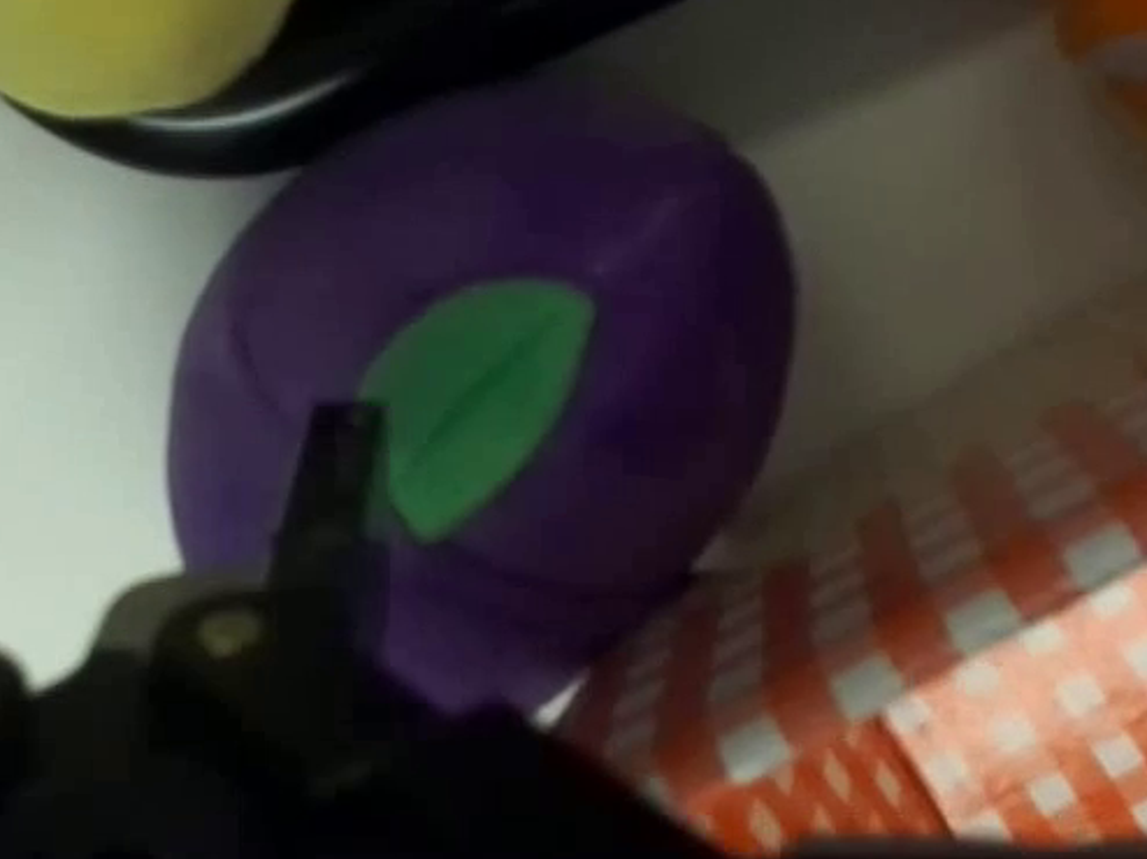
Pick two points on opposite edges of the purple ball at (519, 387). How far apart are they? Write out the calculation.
Physical span ≈ 6.4 cm
Opposite edges: (241, 232), (738, 510)
Span in the image = √((738 - 241)² + (510 - 232)²) = 569 px
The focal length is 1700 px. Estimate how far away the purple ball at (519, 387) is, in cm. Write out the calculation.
Depth = focal length · physical span / span in the image = 1700 · 6.4 / 569 = 19.1 cm
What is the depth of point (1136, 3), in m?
0.182
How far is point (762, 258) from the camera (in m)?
0.186
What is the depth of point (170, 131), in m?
0.204
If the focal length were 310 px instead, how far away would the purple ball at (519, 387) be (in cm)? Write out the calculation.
Depth = focal length · physical span / span in the image = 310 · 6.4 / 569 = 3.5 cm
